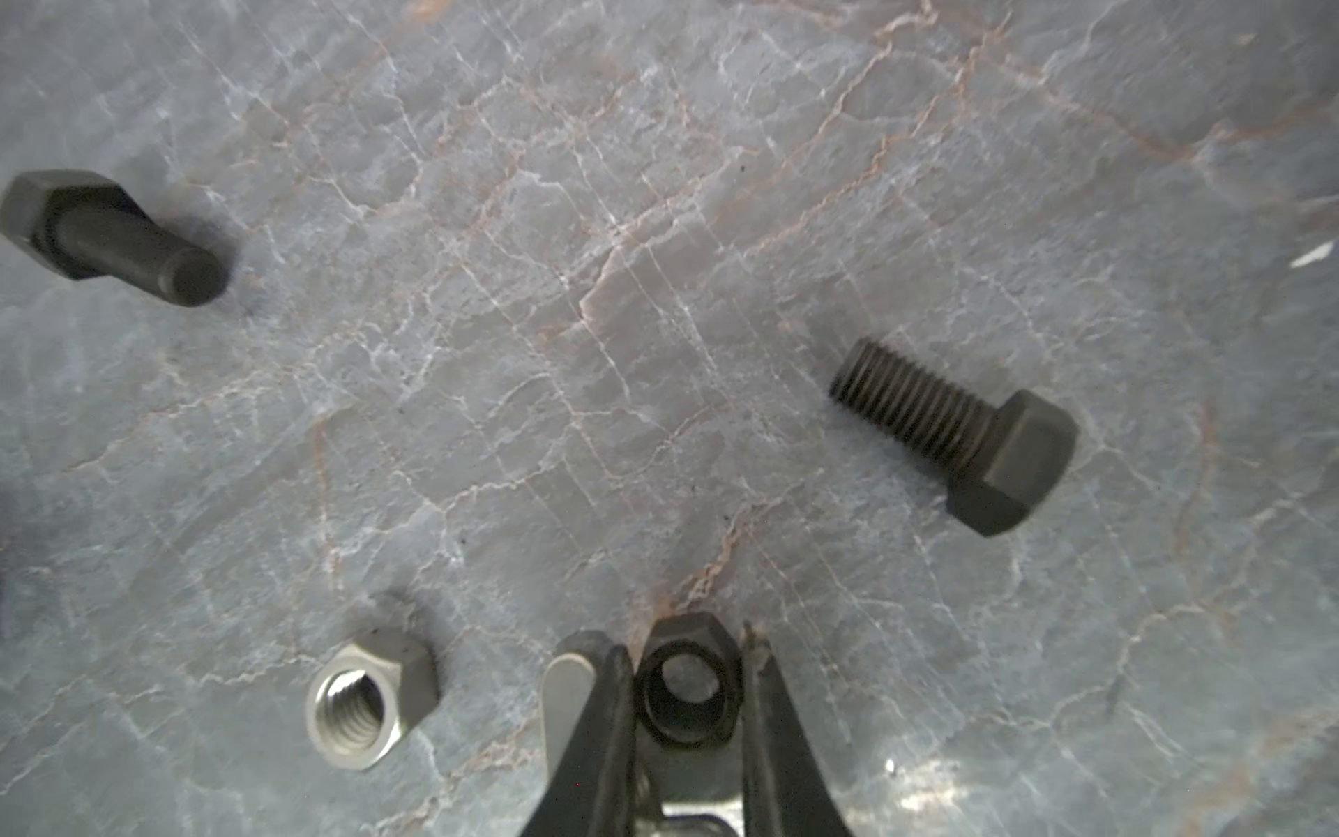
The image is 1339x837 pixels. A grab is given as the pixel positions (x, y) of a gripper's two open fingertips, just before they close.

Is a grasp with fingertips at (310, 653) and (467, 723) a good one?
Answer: Yes

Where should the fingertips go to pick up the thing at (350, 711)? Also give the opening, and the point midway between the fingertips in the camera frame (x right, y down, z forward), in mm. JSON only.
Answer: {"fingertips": [[345, 594], [430, 785]], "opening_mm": 47, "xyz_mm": [-72, 64, 113]}

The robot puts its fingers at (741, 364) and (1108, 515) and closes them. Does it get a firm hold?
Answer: Yes

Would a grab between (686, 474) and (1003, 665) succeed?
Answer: No

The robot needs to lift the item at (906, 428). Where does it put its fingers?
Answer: [[760, 367], [1095, 490]]

